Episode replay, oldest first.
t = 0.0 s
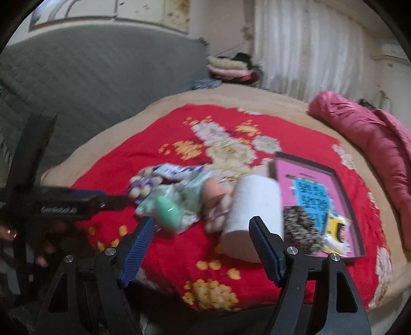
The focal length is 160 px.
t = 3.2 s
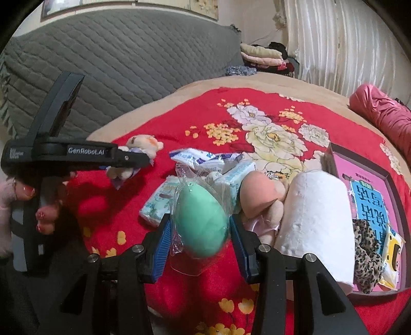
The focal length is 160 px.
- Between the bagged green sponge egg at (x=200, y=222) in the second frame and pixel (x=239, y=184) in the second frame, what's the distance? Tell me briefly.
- roughly 3.1 in
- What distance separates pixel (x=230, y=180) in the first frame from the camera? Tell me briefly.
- 14.0 in, roughly.
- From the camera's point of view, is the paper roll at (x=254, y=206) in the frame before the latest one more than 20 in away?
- No
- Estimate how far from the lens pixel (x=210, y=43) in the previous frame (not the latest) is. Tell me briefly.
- I'd estimate 79.5 in.
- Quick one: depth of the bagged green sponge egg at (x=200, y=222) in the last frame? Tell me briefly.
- Roughly 3.9 in.
